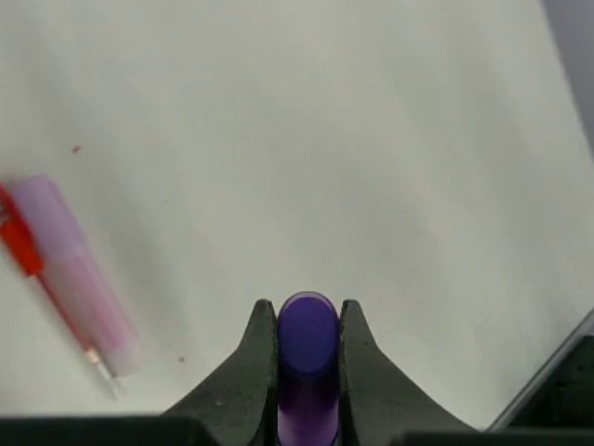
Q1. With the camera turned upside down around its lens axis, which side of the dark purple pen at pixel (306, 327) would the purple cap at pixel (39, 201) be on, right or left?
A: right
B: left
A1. A

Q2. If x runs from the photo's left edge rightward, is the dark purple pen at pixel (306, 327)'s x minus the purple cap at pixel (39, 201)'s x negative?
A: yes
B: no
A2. B

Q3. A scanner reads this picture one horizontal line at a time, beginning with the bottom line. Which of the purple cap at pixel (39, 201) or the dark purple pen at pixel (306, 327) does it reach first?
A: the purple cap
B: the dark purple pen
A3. B

